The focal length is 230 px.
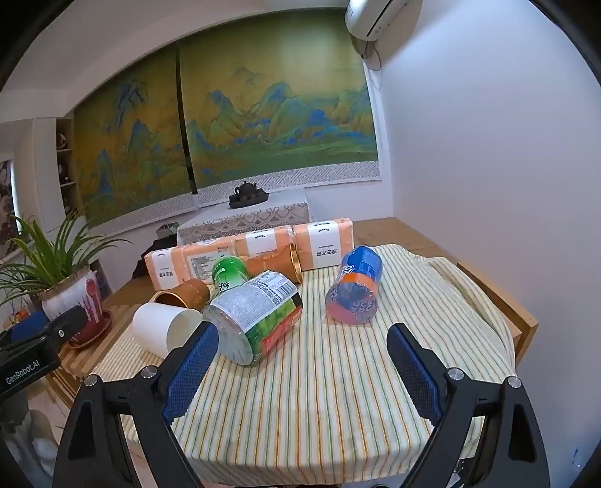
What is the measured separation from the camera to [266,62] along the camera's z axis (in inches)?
51.95

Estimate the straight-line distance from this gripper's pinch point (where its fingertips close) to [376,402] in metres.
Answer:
0.13

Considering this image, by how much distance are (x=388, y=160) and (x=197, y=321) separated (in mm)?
1867

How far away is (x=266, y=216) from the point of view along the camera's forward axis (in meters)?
1.12

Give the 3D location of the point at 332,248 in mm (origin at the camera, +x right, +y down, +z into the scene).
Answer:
(61, -22, 446)

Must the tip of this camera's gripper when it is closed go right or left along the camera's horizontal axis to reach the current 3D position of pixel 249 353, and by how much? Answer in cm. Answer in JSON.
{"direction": "left", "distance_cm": 5.5}

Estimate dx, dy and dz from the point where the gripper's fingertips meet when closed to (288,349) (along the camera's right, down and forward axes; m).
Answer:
(-0.017, 0.074, 0.144)

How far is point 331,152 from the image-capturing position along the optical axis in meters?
1.66

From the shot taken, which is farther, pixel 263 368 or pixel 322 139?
pixel 322 139

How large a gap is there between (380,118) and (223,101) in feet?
4.13

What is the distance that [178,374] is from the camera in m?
0.07

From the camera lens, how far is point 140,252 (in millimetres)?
1897

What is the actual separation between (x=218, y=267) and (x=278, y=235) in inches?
5.12

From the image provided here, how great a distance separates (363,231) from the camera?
1593 millimetres

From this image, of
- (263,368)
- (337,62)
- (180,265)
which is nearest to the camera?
(263,368)

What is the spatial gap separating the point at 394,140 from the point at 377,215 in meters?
0.65

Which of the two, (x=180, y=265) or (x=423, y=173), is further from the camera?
(x=423, y=173)

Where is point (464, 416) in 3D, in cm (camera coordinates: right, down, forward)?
(4.6, 4.4, 4.2)

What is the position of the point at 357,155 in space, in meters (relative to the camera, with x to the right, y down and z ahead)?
(0.441, -0.824, 1.664)

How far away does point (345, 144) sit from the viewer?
5.341 ft

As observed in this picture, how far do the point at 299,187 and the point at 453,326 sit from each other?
1664 millimetres

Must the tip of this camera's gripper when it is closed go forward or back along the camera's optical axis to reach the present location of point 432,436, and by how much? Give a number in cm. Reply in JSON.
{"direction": "back", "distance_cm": 8.8}

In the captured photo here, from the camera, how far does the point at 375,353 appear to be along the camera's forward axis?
0.24 m

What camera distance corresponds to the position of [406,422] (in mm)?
153

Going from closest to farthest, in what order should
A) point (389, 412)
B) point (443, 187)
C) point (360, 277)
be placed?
point (389, 412) < point (360, 277) < point (443, 187)

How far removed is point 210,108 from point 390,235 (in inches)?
66.16
